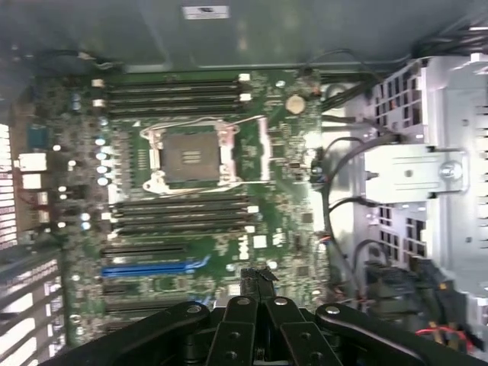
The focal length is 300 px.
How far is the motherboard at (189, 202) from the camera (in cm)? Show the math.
Actual span ≈ 28.2 cm
Edges: (51, 212), (319, 194)
Span in the image = √((319 - 51)² + (212 - 194)²) = 269 px
Distance from the camera = focal length · actual span / span in the image = 300 · 28.2 / 269 = 31.4 cm
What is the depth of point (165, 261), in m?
0.32
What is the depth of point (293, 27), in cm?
23.9
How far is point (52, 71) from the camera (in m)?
0.29
